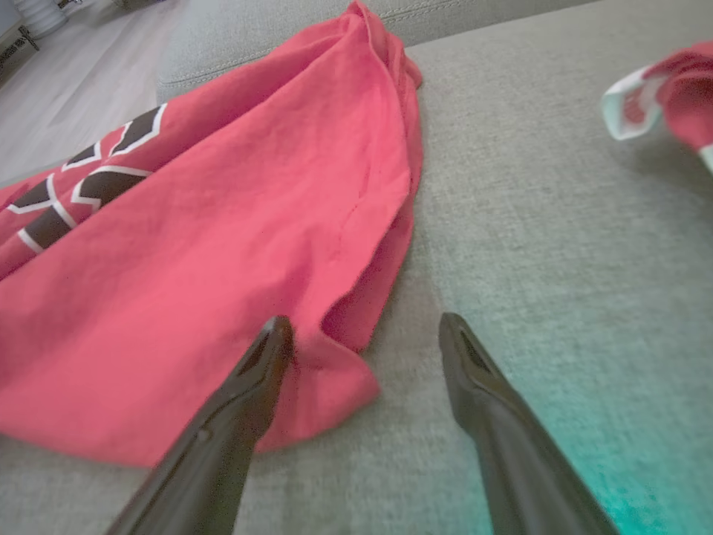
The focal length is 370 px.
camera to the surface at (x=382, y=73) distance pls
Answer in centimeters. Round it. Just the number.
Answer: 16
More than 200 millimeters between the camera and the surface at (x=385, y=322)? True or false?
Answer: False.
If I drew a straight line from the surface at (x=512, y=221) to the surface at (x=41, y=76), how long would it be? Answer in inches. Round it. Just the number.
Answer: 102
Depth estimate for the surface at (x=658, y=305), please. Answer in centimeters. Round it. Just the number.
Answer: 9
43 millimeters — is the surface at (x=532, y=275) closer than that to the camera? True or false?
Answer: False.
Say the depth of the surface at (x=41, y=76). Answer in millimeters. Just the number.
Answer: 1869
